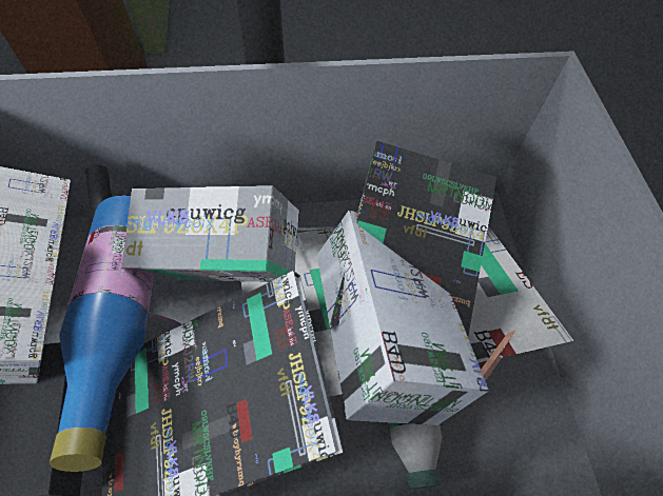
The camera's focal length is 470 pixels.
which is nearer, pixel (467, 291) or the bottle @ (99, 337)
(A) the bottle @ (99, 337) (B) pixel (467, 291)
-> (A) the bottle @ (99, 337)
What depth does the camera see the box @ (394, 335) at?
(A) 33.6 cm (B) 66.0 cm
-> (A) 33.6 cm
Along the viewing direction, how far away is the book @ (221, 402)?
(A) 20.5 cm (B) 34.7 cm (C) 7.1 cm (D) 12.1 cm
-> (B) 34.7 cm
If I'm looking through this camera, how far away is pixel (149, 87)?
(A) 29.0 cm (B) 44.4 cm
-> (B) 44.4 cm
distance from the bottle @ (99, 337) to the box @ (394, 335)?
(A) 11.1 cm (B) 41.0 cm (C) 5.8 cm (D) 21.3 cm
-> (D) 21.3 cm
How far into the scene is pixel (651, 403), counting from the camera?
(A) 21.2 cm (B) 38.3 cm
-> (B) 38.3 cm
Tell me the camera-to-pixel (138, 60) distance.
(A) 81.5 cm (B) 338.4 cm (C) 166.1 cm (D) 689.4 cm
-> (C) 166.1 cm
